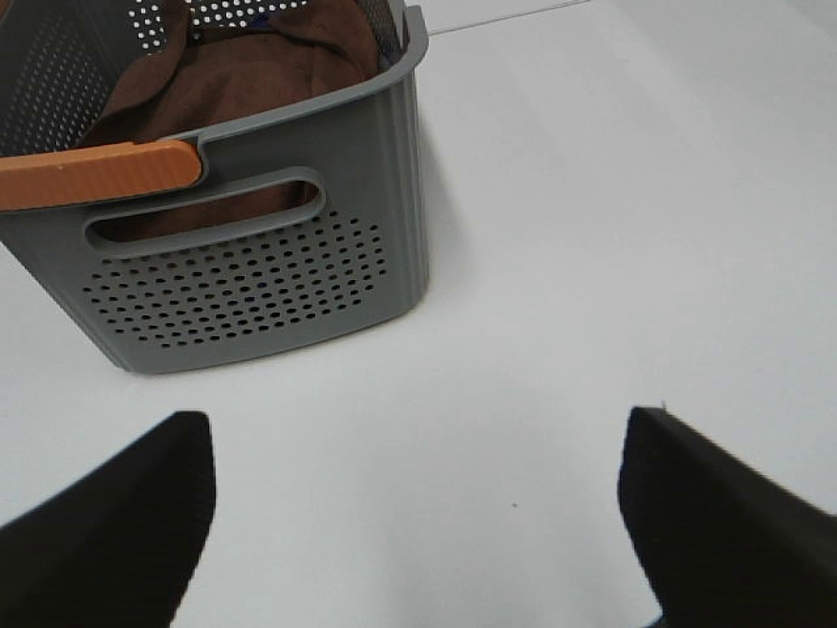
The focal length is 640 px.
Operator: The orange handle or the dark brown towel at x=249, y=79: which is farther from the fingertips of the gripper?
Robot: the dark brown towel
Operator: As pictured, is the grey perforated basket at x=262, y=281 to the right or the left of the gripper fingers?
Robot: left
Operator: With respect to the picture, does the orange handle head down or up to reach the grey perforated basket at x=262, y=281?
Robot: down
